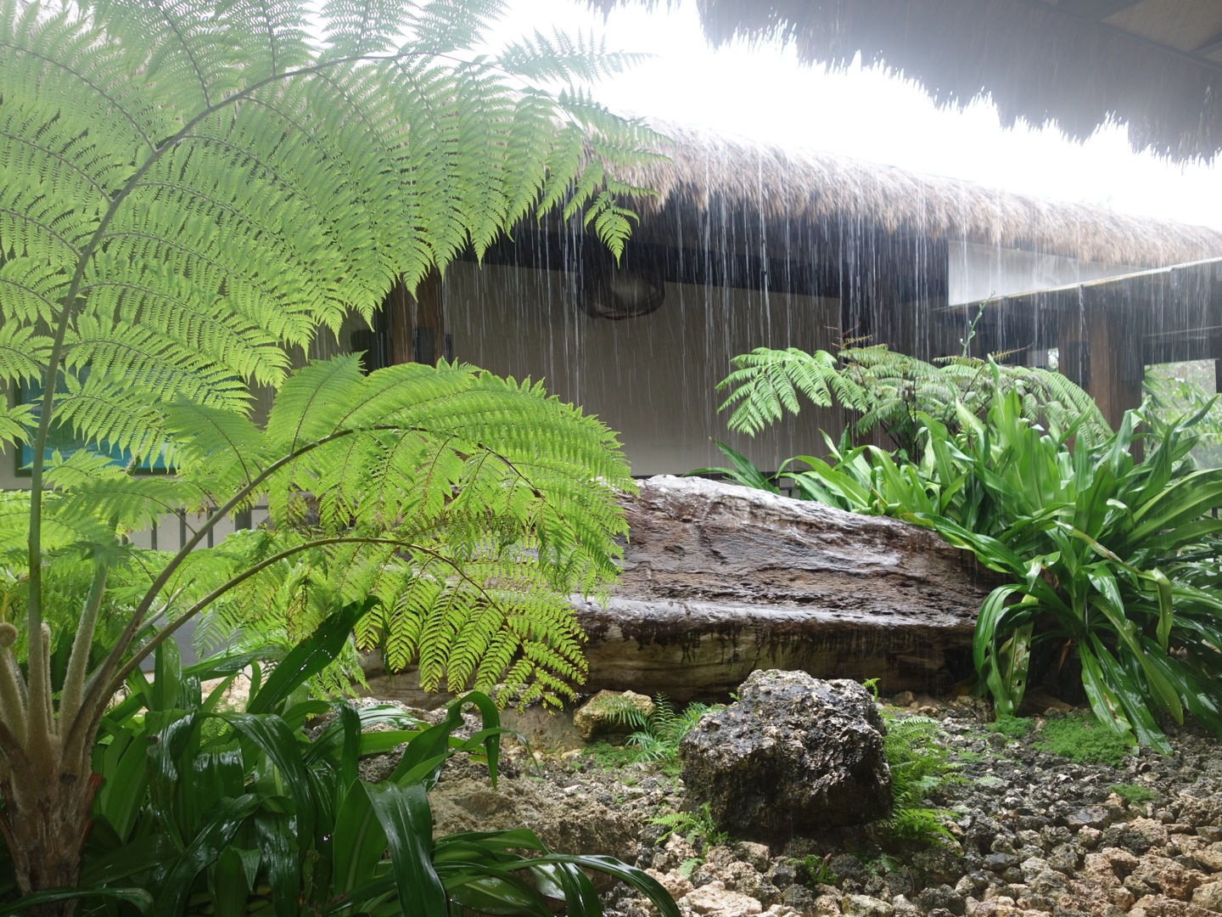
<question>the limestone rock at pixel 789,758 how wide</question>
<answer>Probably around 0.50m.</answer>
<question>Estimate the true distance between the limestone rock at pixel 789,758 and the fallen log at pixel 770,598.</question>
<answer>0.93m</answer>
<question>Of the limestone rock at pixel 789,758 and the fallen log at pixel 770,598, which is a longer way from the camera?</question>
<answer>Farther: the fallen log</answer>
